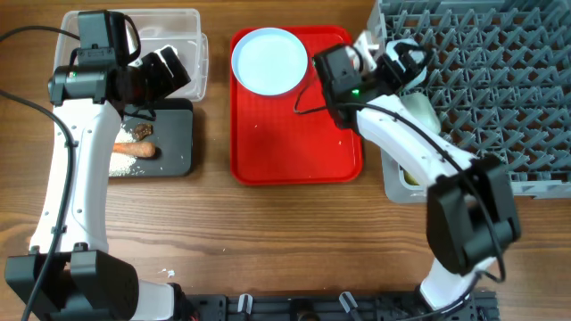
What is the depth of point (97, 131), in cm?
46.1
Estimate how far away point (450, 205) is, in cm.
45.1
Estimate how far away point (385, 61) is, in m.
0.702
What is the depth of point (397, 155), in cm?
55.6
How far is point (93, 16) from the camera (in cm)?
52.5
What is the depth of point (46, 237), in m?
0.406
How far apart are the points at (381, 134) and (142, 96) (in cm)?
36.3
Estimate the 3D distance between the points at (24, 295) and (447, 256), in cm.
46.4
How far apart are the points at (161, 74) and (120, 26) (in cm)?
11.0
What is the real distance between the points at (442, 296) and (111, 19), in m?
0.626
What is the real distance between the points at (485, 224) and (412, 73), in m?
0.308
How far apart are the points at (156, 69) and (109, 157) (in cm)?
21.9
